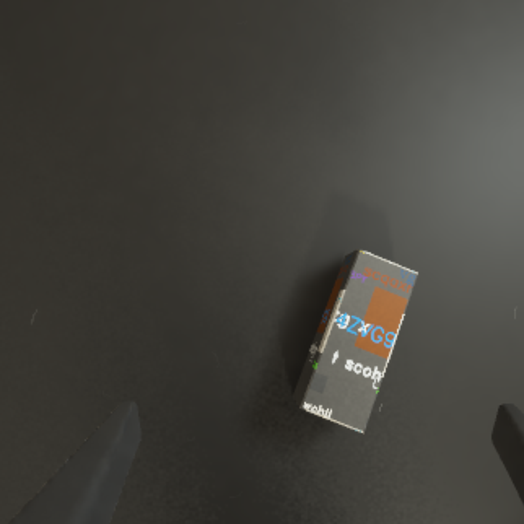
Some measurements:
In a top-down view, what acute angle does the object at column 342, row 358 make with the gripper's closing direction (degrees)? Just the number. 69
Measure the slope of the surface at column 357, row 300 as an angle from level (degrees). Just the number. 0
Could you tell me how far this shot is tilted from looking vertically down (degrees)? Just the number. 6
